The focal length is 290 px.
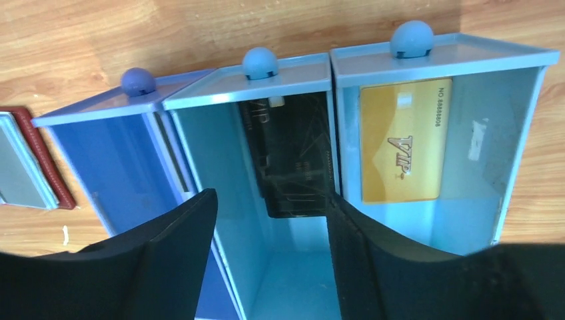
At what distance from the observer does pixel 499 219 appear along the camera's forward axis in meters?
0.134

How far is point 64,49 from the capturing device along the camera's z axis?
205mm

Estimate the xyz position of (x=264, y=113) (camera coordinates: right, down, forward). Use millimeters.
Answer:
(-10, -28, 179)

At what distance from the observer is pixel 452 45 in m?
0.144

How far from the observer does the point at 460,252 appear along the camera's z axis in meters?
0.177

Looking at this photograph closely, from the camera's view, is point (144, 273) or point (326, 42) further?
point (326, 42)

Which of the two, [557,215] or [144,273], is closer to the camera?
[144,273]

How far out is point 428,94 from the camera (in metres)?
0.174

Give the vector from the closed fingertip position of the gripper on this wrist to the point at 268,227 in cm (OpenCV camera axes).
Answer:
(-0.3, 4.0, 9.9)

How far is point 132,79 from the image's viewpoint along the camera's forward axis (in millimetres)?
161

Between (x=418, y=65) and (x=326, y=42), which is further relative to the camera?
(x=326, y=42)

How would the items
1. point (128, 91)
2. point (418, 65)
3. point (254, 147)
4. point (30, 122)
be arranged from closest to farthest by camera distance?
point (418, 65)
point (128, 91)
point (254, 147)
point (30, 122)

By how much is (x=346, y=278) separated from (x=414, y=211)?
149 millimetres

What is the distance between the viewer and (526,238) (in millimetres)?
218

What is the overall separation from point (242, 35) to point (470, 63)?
130 mm

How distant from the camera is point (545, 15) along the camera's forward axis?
15.1 cm

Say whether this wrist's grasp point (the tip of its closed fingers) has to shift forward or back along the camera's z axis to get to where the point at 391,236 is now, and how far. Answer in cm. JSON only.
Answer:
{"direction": "back", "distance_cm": 6.4}

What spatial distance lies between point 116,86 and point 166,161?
0.218 ft

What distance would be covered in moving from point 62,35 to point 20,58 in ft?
0.149

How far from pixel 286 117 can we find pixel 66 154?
0.126 meters

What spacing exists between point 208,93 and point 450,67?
9.5cm

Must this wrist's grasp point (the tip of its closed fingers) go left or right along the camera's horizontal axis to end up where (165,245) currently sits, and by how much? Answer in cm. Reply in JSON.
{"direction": "left", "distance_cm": 2.7}

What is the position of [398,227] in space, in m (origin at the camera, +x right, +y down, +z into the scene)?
(0.095, 0.055, 0.228)

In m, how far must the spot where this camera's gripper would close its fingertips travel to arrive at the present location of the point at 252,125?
0.053

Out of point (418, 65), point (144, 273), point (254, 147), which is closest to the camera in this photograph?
point (144, 273)

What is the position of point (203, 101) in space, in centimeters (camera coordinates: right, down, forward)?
(-3.2, -2.4, 12.1)

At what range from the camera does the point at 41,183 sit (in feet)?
0.854
